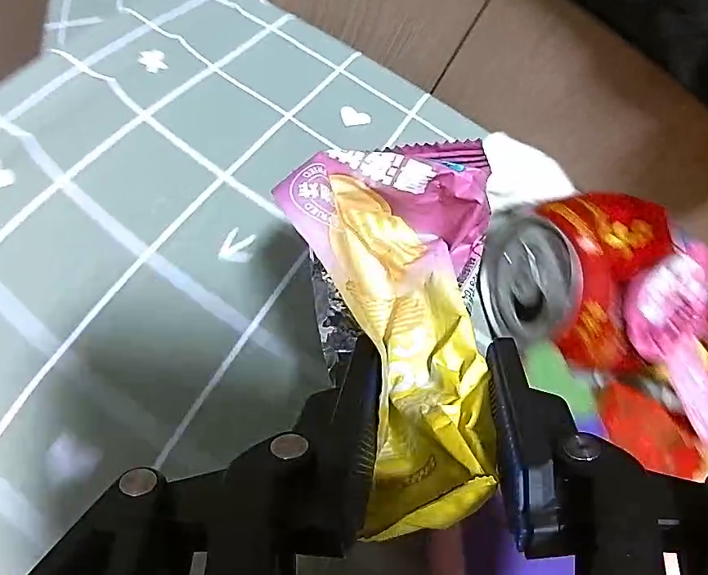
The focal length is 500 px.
**quick check: the point seen at (676,320) or the spot at (311,523) closer to cam? Reply in plain English.**
The spot at (311,523), by the look of it.

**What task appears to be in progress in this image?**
The gripper appears to be picking up or moving a crumpled snack wrapper.

**Quick one: depth of the spot at (339,245)? Round it. Reply in plain English.**
Estimated at 12 cm.

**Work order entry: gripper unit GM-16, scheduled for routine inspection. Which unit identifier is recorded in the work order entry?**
Gripper unit GM-16

**From this vantage point, how far off is the green checked table seen at (22,279)? Round it. Reply in plain English.**
Roughly 14 cm from the viewpoint.

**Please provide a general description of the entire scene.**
A black two-jaw gripper holds a crumpled pink and yellow wrapper above a grey-green surface patterned with white lines and small shapes. A red can and several brightly coloured items are gathered on the right, some of them blurred. A brown wooden surface is visible at the top.

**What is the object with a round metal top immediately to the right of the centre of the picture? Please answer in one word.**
Can

**Give me the depth of the red drink can seen at (562,263). Round it. Reply in plain English.**
I'd say 17 cm.

